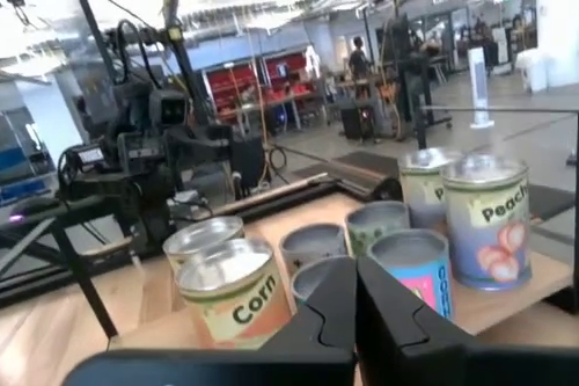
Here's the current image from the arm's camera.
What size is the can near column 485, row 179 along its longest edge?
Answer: 4.7 inches
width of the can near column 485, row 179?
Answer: 2.5 inches
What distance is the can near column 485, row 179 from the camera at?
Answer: 11.5 inches
